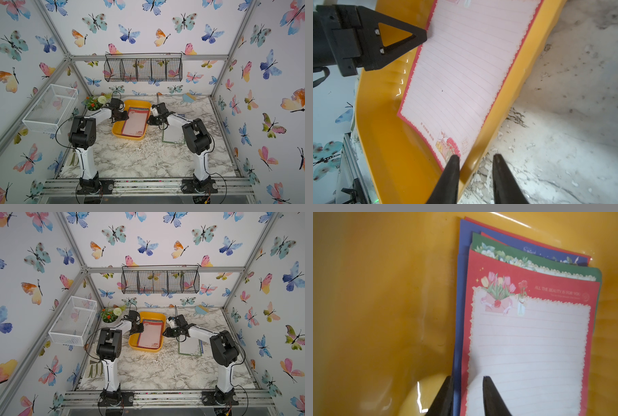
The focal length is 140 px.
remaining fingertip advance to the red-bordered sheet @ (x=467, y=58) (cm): 9.7
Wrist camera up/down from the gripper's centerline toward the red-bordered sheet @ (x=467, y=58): up
